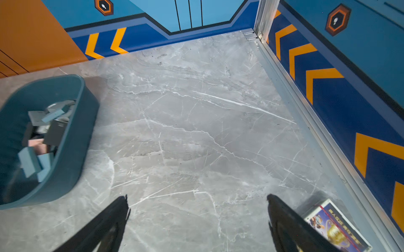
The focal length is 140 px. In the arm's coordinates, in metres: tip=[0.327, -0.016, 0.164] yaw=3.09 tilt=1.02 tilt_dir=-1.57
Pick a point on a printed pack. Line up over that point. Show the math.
Printed pack: pixel (336, 229)
Going straight down, the gripper lands at: (206, 211)
Offset right in the image ≈ 0.172 m
Offset up in the image ≈ -0.019 m
Image right, in the arm's axes = (cos(yaw), sin(yaw)) = (cos(3.09), sin(3.09)) = (-0.999, 0.052)
Image up, in the arm's axes = (-sin(yaw), cos(yaw)) = (-0.052, -0.999)
Move = offset right × image right + offset up × image up = 0.172 × (-0.999, 0.052) + (-0.019) × (-0.052, -0.999) = (-0.171, 0.028) m
New position = tip + move = (0.327, -0.016) + (-0.171, 0.028) = (0.156, 0.012) m
Distance to move = √((-0.171)² + 0.028²) = 0.173 m
Lined up already (within 0.02 m)? 0.173 ≥ 0.02, so no
